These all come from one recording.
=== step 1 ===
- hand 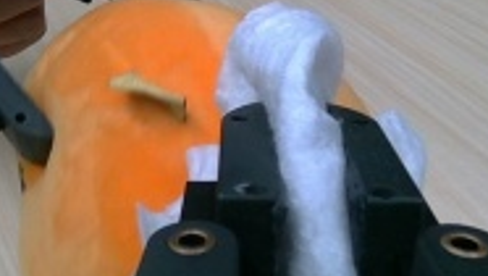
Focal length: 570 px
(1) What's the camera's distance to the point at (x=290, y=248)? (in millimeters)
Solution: 82 mm.
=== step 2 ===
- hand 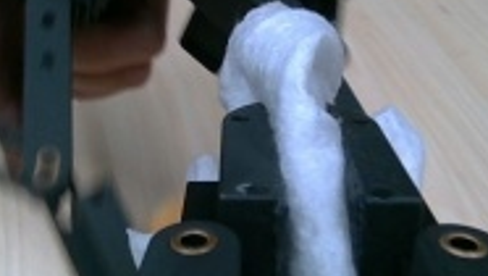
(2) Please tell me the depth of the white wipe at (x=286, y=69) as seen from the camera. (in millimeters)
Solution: 100 mm.
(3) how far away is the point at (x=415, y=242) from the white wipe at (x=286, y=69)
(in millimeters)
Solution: 41 mm.
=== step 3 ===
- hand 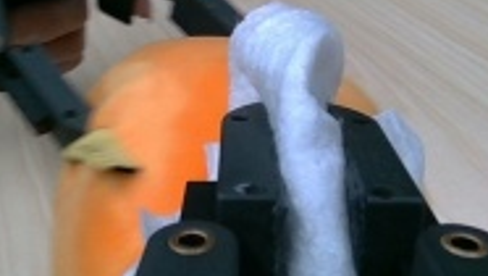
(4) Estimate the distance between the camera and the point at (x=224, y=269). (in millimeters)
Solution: 64 mm.
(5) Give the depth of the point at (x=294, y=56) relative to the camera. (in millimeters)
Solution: 98 mm.
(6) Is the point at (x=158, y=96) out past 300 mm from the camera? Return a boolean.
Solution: False
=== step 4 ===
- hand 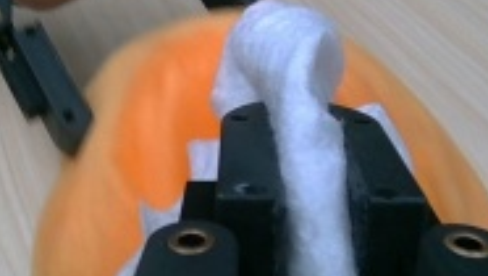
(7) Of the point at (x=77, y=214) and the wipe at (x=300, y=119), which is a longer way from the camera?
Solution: The point at (x=77, y=214).
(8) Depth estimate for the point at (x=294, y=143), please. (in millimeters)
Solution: 92 mm.
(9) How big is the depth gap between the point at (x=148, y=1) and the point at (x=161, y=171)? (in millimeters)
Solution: 216 mm.
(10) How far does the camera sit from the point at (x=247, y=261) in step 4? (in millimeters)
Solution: 77 mm.
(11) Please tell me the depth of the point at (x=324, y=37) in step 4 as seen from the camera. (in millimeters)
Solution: 102 mm.
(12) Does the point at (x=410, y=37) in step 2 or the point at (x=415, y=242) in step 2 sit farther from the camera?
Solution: The point at (x=410, y=37) in step 2.
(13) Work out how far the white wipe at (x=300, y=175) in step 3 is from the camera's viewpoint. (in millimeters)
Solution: 88 mm.
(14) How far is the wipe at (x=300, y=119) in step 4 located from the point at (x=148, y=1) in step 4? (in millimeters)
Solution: 263 mm.
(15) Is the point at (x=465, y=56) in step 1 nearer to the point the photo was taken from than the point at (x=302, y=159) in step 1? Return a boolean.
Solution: False
